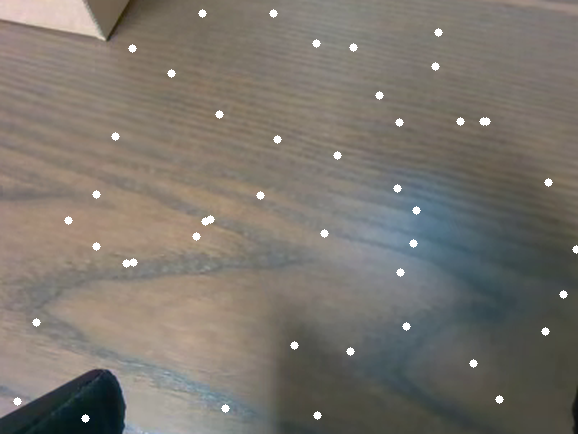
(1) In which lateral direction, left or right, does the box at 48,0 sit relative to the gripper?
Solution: Left.
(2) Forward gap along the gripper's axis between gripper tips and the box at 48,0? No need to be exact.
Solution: 17 centimeters.
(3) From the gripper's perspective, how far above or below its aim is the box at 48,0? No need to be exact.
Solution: Up: 8 centimeters.
